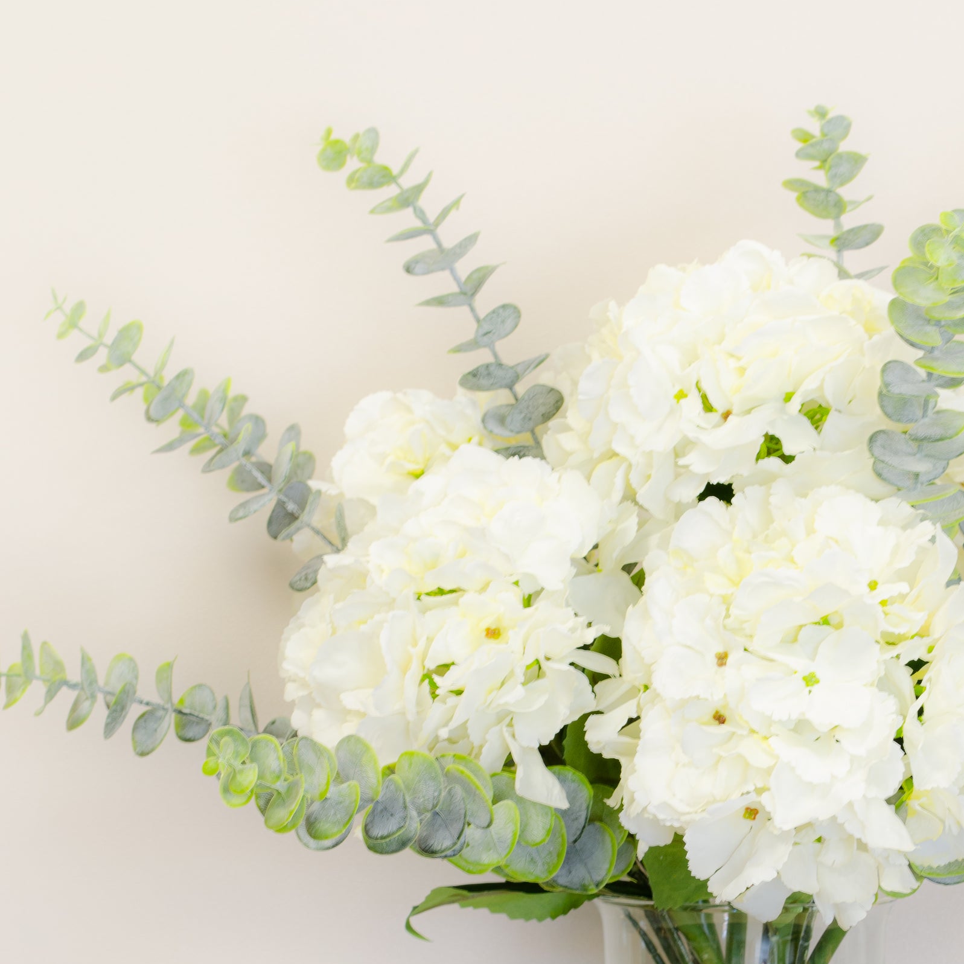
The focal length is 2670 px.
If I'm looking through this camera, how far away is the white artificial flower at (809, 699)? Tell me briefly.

It's about 95.9 cm away.

